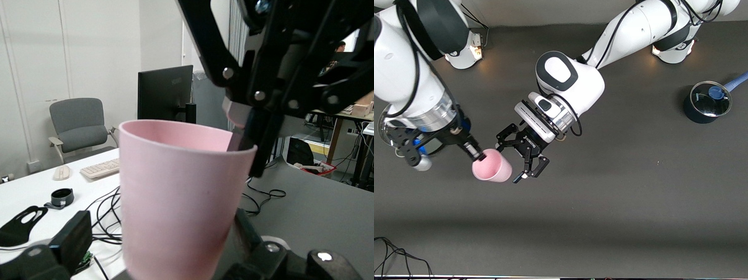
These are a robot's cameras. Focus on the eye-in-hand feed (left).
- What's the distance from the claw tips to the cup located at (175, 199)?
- about 6.9 centimetres
